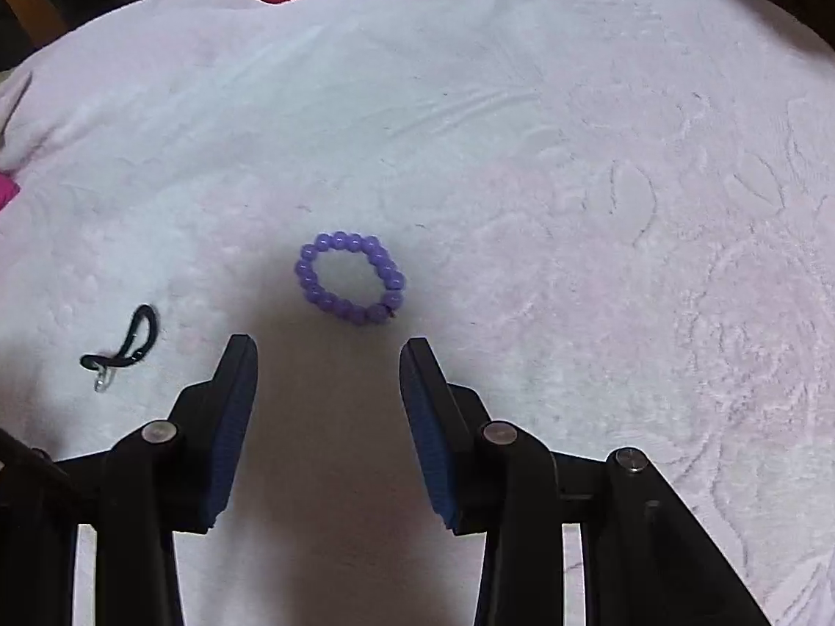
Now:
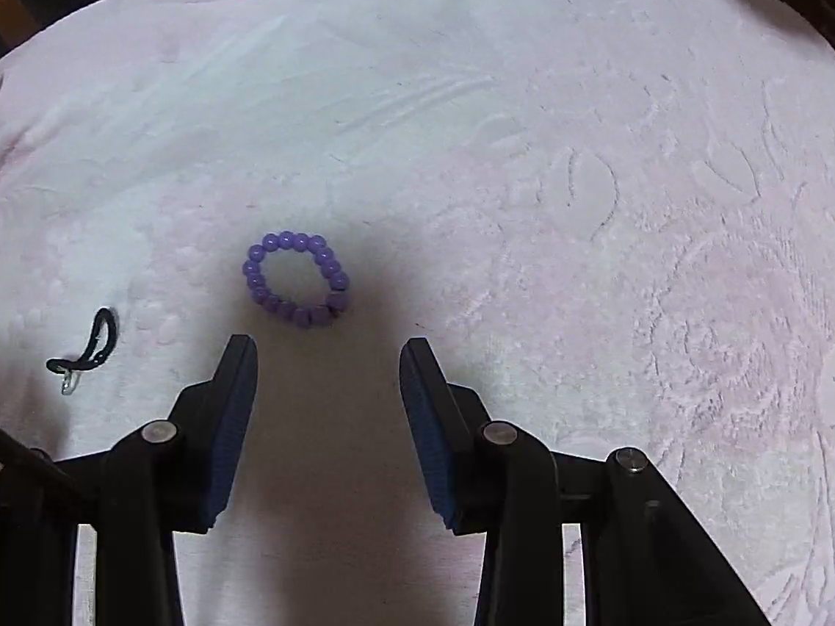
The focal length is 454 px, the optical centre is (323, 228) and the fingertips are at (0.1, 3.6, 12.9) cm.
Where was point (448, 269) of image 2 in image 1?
[501, 270]
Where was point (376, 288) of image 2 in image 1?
[431, 287]
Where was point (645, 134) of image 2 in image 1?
[680, 148]
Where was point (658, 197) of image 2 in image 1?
[693, 207]
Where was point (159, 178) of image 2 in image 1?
[201, 178]
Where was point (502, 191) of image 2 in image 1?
[550, 198]
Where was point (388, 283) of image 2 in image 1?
[443, 283]
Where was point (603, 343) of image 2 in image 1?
[647, 342]
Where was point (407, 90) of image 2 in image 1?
[452, 100]
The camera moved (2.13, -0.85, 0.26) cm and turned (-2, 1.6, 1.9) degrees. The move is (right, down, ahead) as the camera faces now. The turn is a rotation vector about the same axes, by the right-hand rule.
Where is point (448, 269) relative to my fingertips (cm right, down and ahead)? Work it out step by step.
Match in image 1: (501, 270)
Lens distortion: too large to triangulate
Depth by eye ≈ 20.4 cm
Right of the camera ≈ 5.8 cm
Down from the camera ≈ 1.9 cm
Offset = (right, down, depth) − fingertips = (5.8, 1.9, 20.4) − (0.1, 3.6, 12.9) = (5.7, -1.7, 7.5) cm
Between the fingers? no
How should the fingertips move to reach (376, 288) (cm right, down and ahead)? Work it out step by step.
Match in image 1: (431, 287)
Lens distortion: small
With the camera's turn undone = (431, 287) rotated by (2, -1.6, -1.9) degrees = (419, 267)
Parallax in x = 419 − 376 = 43 px
Pixels from centre = 419 − 323 = 96 px
Depth = (focal length × move right − pixels from centre × move ahead) ÷ parallax = (454 × 2.13 − 96 × 0.26) ÷ 43 = (967.02 − 24.96) ÷ 43 = 942.06 ÷ 43 = 21.9 cm
Right of the camera = (x − centre x) × depth ÷ focal length = (376 − 323) × 21.9 ÷ 454 = 2.6 cm
Down from the camera = (y − centre y) × depth ÷ focal length = (288 − 228) × 21.9 ÷ 454 = 2.9 cm
Offset = (right, down, depth) − fingertips = (2.6, 2.9, 21.9) − (0.1, 3.6, 12.9) = (2.5, -0.7, 9.0) cm
Between the fingers? no
